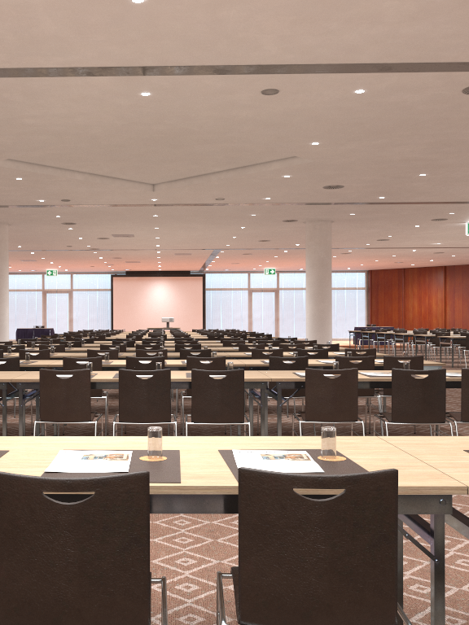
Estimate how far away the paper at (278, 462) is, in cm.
261.5
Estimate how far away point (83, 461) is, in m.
2.624
